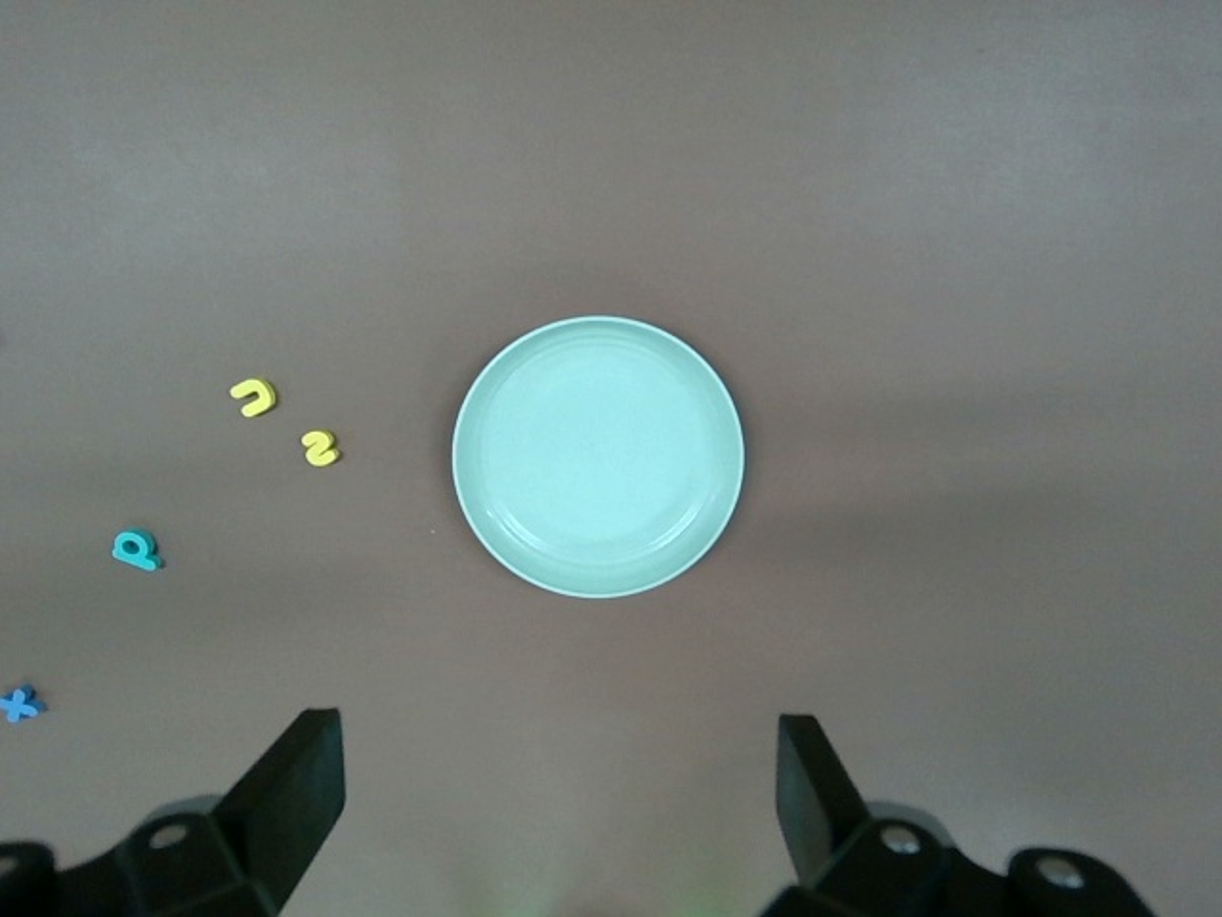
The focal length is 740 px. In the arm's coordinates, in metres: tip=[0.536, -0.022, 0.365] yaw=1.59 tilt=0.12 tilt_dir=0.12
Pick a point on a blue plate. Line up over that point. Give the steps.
Blue plate: pixel (600, 430)
Where the gripper would land: (588, 427)
Offset right in the picture ≈ 0.009 m
Offset up in the picture ≈ -0.003 m
Picture right, in the arm's axes = (cos(yaw), sin(yaw)) = (cos(1.59), sin(1.59)) = (-0.019, 1.000)
Picture up, in the arm's axes = (-sin(yaw), cos(yaw)) = (-1.000, -0.019)
Move = offset right × picture right + offset up × picture up = 0.009 × (-0.019, 1.000) + (-0.003) × (-1.000, -0.019) = (0.003, 0.009) m
Target = tip + move = (0.536, -0.022) + (0.003, 0.009) = (0.539, -0.013) m
Distance to move = √(0.003² + 0.009²) = 0.009 m
Already lined up (within 0.02 m)? 0.009 < 0.02, so yes
